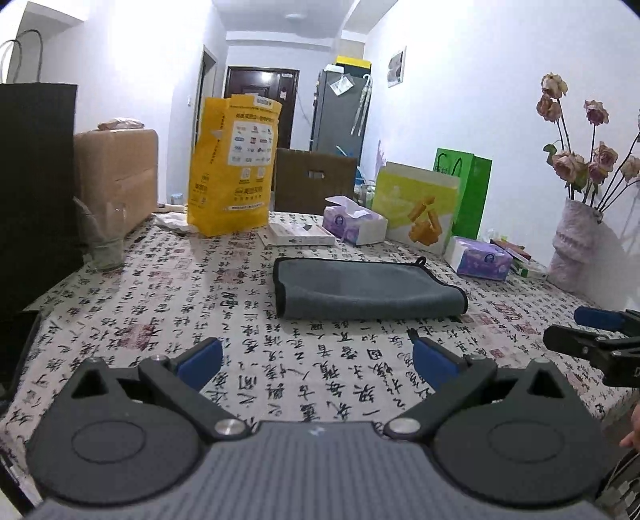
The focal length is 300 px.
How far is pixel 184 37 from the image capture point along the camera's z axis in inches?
81.55

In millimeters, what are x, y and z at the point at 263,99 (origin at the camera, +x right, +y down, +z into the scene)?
(-115, -343, 534)

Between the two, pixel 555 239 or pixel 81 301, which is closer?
pixel 81 301

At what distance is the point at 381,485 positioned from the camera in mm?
41

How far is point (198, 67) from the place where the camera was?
2741mm

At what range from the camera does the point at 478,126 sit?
115.8 cm

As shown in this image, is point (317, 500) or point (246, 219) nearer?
point (317, 500)

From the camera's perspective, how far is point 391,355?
13.42 inches

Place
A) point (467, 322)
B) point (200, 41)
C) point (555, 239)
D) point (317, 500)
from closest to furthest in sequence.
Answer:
point (317, 500), point (467, 322), point (555, 239), point (200, 41)

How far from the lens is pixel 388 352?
34.4cm

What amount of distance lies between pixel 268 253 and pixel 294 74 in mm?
4776

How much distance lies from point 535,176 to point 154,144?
1.221m

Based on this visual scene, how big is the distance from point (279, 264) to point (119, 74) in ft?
10.056

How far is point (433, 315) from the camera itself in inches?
16.65

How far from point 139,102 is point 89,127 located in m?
0.641

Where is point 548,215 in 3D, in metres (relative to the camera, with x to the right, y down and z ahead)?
(0.780, -0.177, 0.783)

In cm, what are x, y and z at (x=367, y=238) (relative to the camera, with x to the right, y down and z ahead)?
(11.2, -6.6, 69.0)

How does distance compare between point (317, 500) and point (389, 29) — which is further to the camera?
point (389, 29)

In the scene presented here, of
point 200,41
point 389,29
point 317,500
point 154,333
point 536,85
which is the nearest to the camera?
point 317,500

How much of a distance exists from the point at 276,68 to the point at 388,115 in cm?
283.3

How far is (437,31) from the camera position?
4.537 ft

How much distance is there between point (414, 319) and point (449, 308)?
6.0cm

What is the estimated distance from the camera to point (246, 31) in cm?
348.9
